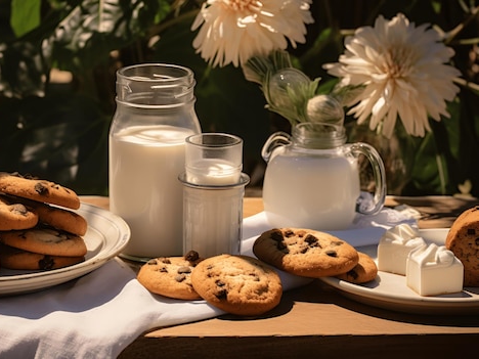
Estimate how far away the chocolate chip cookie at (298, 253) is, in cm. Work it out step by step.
Endpoints: (254, 243), (358, 263)
Real size ~ 9.3 cm
Size in pixels = sqrt((358 - 254)**2 + (263 - 243)**2) = 106 px
Focal length ~ 1490 px
Distance = focal length * real size / size in pixels = 1490 * 9.3 / 106 = 130.7 cm
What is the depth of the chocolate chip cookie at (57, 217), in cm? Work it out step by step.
Endpoints: (33, 208), (87, 225)
Real size ~ 5.0 cm
Size in pixels = sqrt((87 - 33)**2 + (225 - 208)**2) = 57 px
Distance = focal length * real size / size in pixels = 1490 * 5.0 / 57 = 130.7 cm
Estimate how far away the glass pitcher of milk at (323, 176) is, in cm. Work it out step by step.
Endpoints: (263, 181), (386, 181)
Real size ~ 11.9 cm
Size in pixels = 386 - 263 = 123 px
Distance = focal length * real size / size in pixels = 1490 * 11.9 / 123 = 144.2 cm
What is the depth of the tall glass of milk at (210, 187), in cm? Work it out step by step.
Endpoints: (212, 132), (218, 255)
Real size ~ 11.1 cm
Size in pixels = sqrt((218 - 212)**2 + (255 - 132)**2) = 123 px
Distance = focal length * real size / size in pixels = 1490 * 11.1 / 123 = 134.5 cm
